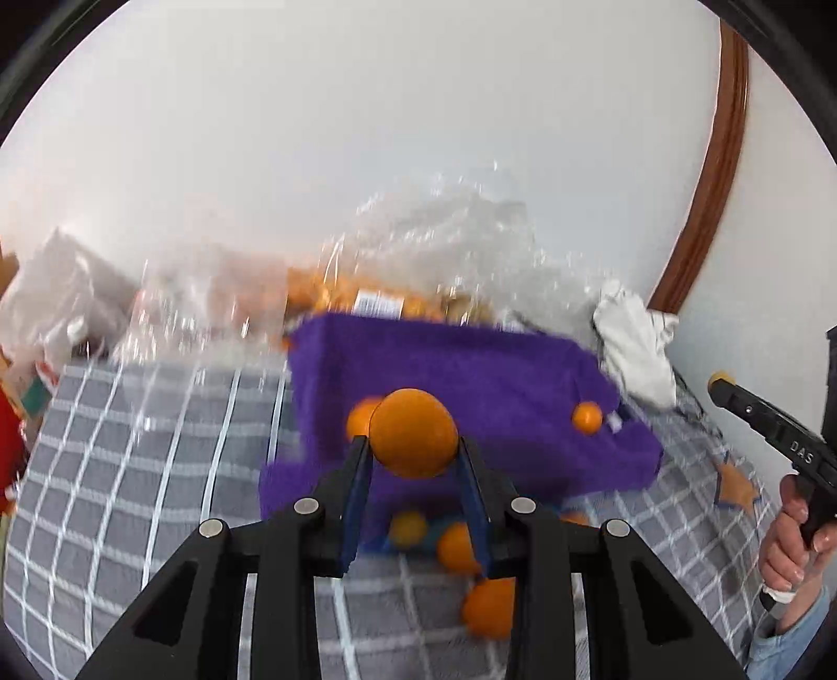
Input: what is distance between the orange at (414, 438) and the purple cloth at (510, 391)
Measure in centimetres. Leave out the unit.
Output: 25.2
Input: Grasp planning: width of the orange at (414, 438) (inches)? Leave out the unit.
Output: 1.3
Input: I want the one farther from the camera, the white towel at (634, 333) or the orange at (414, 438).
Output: white towel
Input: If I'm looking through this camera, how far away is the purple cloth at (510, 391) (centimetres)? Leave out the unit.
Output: 33.5
